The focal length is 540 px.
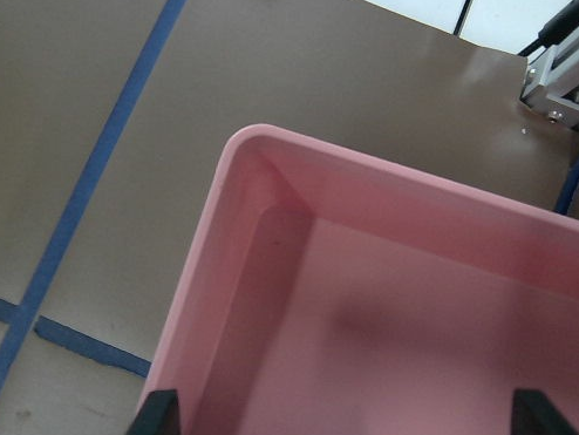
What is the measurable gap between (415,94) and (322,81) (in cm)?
5.4

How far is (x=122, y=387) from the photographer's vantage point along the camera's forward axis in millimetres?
287

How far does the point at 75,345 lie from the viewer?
289 mm

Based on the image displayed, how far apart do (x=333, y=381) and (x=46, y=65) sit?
238 millimetres

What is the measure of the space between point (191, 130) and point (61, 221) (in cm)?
8.6

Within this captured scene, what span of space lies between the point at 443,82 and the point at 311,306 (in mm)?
150

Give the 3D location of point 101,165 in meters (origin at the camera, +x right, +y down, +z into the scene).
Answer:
(-0.104, -0.029, 0.305)

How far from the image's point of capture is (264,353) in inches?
11.28

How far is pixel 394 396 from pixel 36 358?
0.613ft

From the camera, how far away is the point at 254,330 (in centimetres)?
28.8

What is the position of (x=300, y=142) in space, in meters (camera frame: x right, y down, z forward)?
(0.004, -0.028, 0.199)

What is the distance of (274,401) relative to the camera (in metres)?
0.283

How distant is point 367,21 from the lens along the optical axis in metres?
0.318

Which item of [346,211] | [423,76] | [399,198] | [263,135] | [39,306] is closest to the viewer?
[263,135]

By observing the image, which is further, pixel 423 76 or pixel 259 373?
pixel 423 76

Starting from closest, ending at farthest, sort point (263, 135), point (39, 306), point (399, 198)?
point (263, 135) < point (399, 198) < point (39, 306)

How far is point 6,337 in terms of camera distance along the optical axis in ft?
0.952

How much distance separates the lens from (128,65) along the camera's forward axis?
31.3 cm

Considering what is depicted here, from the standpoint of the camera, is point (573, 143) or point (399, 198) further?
point (573, 143)

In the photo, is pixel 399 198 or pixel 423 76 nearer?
pixel 399 198

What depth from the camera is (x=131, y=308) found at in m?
0.292

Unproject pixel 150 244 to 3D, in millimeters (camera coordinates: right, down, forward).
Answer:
(-75, 15, 298)

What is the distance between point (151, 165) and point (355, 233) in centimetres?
11.9
